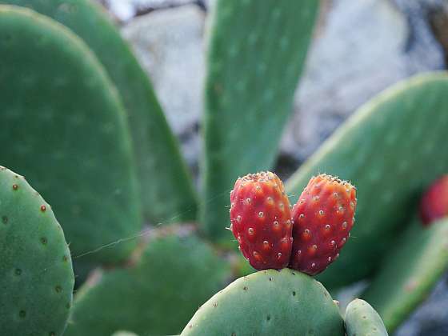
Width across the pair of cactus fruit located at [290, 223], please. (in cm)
8.6
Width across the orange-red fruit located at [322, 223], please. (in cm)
4.2
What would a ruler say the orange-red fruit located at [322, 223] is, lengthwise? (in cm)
7.0
